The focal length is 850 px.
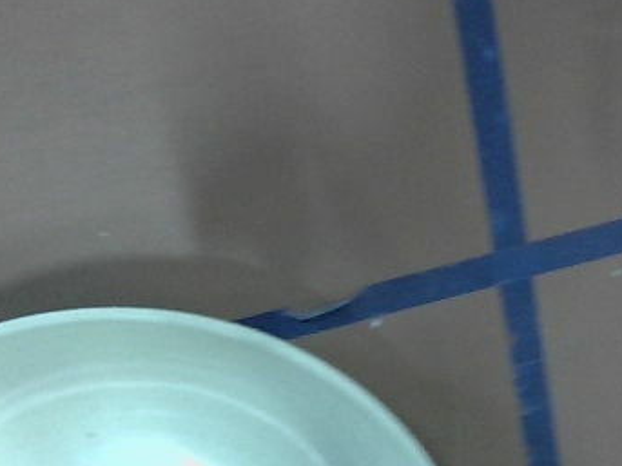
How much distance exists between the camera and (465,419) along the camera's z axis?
0.242 meters

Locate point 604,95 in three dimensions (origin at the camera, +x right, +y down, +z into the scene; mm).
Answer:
(76, -36, 221)

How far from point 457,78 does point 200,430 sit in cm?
11.7

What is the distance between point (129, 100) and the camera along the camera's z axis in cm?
22.0

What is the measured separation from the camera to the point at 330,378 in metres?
0.210

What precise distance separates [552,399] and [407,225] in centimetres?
6.8

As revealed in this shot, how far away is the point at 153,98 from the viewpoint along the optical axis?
220mm

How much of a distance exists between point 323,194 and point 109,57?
2.49 inches

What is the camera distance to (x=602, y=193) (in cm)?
22.7

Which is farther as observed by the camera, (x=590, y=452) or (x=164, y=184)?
(x=590, y=452)

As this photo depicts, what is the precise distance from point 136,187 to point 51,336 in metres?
0.044

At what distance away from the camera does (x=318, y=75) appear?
0.219 meters

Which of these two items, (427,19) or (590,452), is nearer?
(427,19)

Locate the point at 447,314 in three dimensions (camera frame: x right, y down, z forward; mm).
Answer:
(38, 23, 234)

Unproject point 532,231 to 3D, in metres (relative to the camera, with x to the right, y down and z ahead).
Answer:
(0.060, -0.001, 0.229)

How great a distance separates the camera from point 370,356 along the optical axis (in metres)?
0.237

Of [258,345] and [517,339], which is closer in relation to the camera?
[258,345]

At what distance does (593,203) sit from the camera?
0.747 feet

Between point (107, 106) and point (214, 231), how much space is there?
0.041 m

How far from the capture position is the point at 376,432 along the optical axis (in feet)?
0.724

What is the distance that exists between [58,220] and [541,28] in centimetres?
13.4
